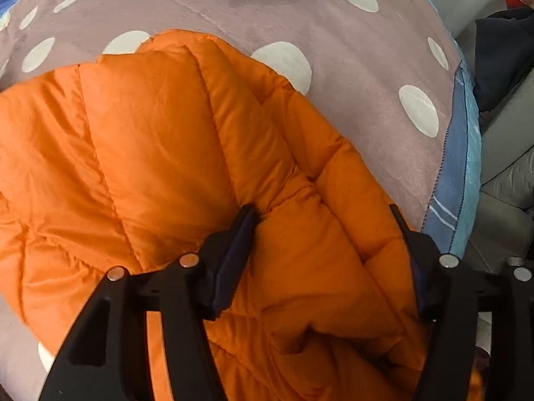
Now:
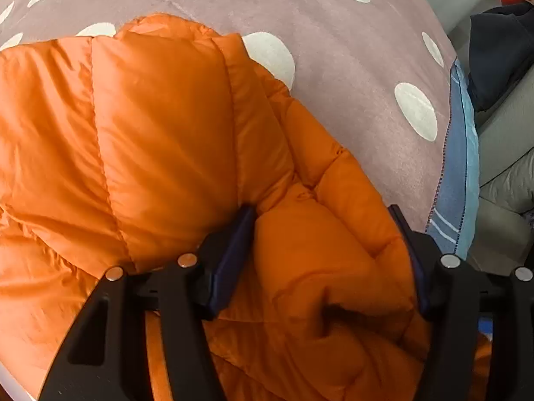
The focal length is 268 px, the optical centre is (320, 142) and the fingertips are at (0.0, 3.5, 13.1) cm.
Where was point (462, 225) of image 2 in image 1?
[461, 213]
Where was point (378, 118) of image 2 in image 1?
[383, 116]
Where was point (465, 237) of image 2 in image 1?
[464, 225]
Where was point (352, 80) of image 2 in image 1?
[361, 83]
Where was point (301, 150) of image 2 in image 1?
[303, 143]
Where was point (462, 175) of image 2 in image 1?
[462, 168]
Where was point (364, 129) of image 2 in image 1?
[371, 125]
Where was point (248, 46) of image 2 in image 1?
[270, 54]
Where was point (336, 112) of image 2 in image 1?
[346, 111]
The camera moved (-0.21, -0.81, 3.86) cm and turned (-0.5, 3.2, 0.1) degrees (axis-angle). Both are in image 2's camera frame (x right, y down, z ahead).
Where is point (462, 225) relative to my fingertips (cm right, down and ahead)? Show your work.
In image 1: (461, 213)
Lens distortion: large, but it has little effect on this depth
Corrected for the turn = (461, 213) rotated by (0.5, -3.2, -0.1) degrees = (442, 208)
Parallax in x = 442 - 462 = -20 px
Pixels from centre = 442 - 320 = 122 px
Depth = (focal length * move right - pixels from centre * move ahead) / parallax = (268 * (-0.21) - 122 * 3.86) / (-20) = (-56.28 - 470.92) / (-20) = -527.2 / (-20) = 26.4 cm
Right of the camera ~ 16.2 cm
Down from the camera ~ 9.6 cm
From the fingertips = (right, down, depth) - fingertips = (16.2, 9.6, 26.4) - (0.0, 3.5, 13.1) = (16.2, 6.1, 13.3) cm
Between the fingers? no
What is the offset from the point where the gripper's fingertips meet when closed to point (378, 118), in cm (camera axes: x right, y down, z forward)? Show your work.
In image 1: (383, 116)
Lens distortion: too large to triangulate
Depth ~ 24.3 cm
Right of the camera = (x - centre x) * depth / focal length = (378 - 320) * 24.3 / 268 = 5.3 cm
Down from the camera = (y - centre y) * depth / focal length = (118 - 142) * 24.3 / 268 = -2.2 cm
From the fingertips = (right, down, depth) - fingertips = (5.3, -2.2, 24.3) - (0.0, 3.5, 13.1) = (5.3, -5.7, 11.2) cm
Between the fingers? no
